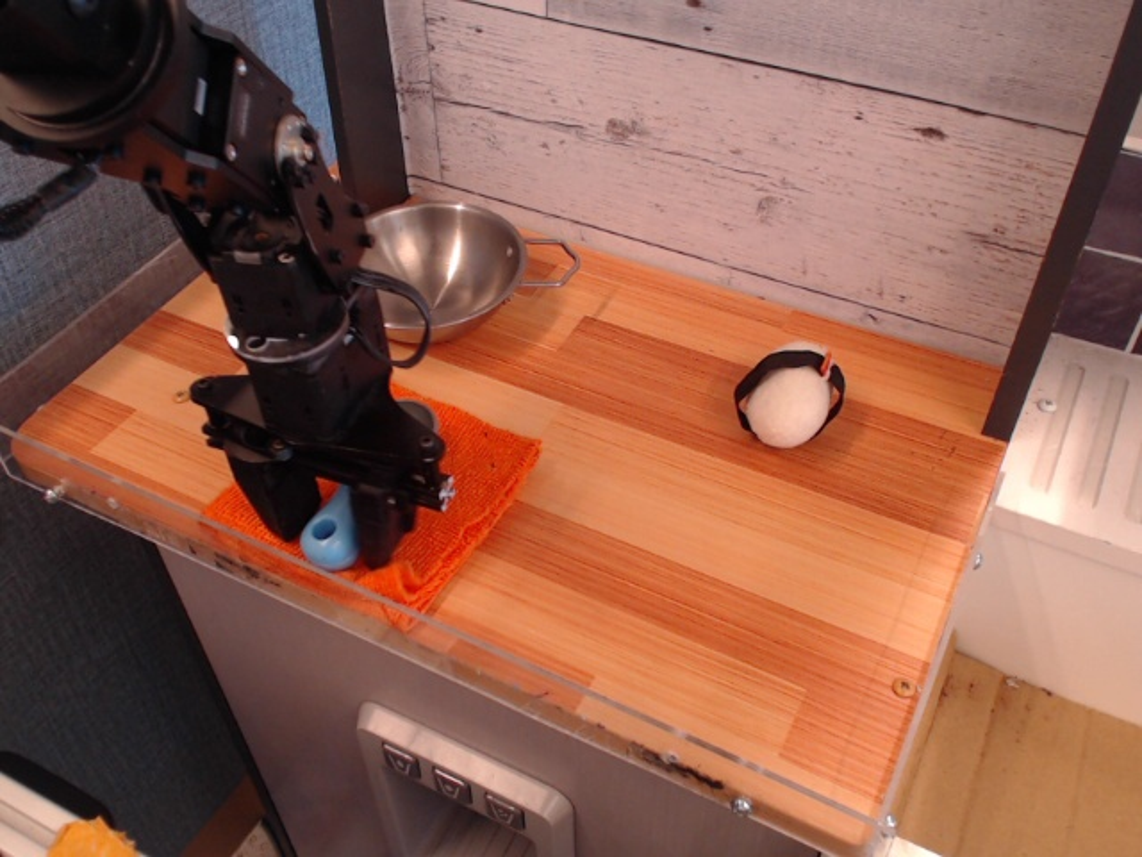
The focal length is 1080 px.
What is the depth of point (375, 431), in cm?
37.9
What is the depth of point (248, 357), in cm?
34.3
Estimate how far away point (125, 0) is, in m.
0.226
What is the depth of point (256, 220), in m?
0.335
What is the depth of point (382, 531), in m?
0.393
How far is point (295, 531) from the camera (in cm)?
43.2
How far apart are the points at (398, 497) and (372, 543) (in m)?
0.025
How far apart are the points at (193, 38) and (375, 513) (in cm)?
17.6
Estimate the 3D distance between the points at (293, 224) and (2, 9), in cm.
13.9
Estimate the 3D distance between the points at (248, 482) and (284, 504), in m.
0.020
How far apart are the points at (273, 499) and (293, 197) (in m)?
0.144
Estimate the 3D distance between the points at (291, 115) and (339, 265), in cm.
5.2
